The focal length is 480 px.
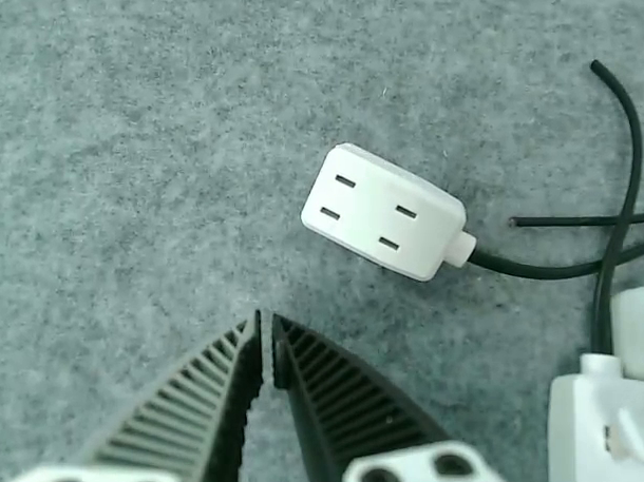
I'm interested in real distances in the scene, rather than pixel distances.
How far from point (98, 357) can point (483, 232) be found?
0.468ft

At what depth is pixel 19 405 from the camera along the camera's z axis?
0.502 feet

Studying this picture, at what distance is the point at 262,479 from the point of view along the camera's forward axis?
14.8 cm

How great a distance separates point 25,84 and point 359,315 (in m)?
0.164

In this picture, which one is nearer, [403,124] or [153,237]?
[153,237]

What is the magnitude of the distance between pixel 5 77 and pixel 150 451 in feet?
0.619

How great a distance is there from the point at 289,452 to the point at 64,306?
91 millimetres

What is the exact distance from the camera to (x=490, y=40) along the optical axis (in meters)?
0.211

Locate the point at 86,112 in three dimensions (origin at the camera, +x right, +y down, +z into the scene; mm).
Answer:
(-94, -51, 191)

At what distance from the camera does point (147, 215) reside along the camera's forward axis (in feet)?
0.578

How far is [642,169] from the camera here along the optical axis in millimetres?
191

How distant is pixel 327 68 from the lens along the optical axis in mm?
203

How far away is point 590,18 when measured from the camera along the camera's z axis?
21.7 cm

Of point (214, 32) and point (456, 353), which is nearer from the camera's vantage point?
point (456, 353)

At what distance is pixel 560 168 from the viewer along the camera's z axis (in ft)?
0.624

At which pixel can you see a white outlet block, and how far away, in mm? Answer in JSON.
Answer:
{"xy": [382, 227], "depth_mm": 156}

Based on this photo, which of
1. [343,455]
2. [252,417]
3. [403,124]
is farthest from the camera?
[403,124]

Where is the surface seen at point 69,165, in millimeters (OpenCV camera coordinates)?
(-97, -29, 182)
